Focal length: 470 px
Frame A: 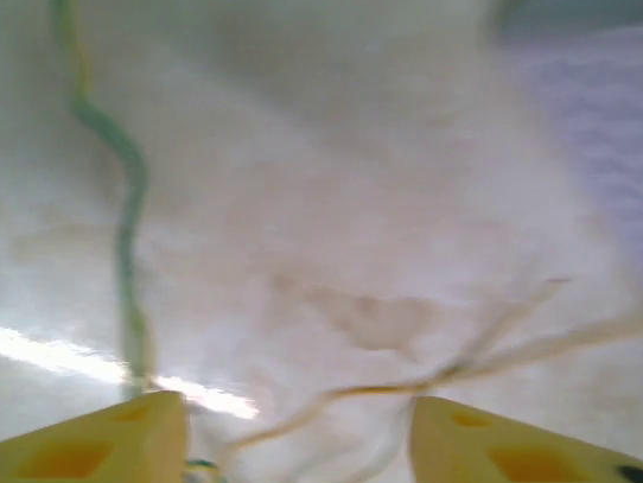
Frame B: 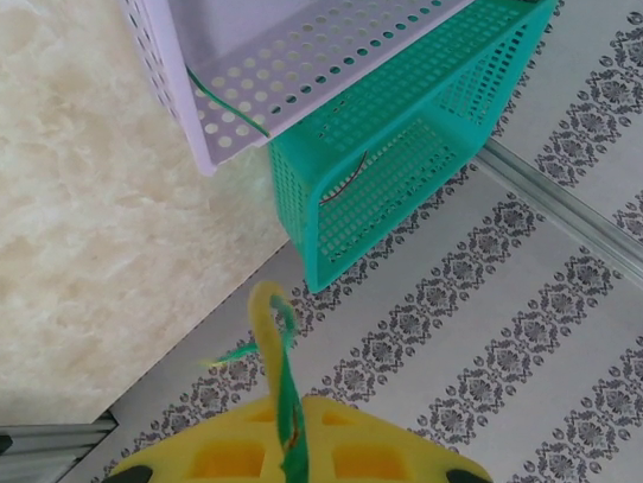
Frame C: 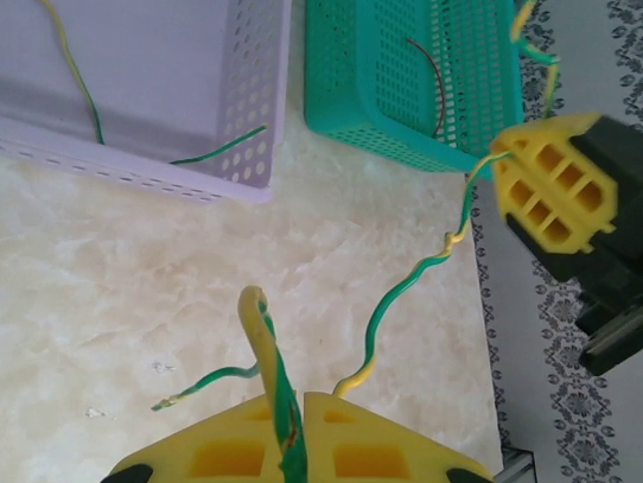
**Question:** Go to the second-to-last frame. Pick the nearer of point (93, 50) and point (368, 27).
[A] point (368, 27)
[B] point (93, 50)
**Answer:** [B] point (93, 50)

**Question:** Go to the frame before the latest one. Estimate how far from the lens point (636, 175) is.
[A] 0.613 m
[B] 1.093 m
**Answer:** [A] 0.613 m

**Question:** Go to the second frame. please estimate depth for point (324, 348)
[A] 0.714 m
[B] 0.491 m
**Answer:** [A] 0.714 m

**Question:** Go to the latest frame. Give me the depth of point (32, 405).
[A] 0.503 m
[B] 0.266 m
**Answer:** [B] 0.266 m

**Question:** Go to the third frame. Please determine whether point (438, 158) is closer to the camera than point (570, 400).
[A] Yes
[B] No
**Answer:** [A] Yes

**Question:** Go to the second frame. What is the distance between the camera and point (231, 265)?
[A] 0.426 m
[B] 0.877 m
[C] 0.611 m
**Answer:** [C] 0.611 m

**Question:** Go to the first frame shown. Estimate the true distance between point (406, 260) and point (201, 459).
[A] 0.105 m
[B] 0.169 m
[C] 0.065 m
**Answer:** [A] 0.105 m

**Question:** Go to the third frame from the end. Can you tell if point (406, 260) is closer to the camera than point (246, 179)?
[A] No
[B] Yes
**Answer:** [A] No

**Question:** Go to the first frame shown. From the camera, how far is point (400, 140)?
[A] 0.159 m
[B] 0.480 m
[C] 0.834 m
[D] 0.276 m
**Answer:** [A] 0.159 m

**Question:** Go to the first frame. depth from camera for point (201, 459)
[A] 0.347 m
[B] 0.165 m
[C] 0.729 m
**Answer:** [B] 0.165 m

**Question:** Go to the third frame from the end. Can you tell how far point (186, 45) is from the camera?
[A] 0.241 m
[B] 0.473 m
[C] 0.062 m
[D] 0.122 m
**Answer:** [D] 0.122 m

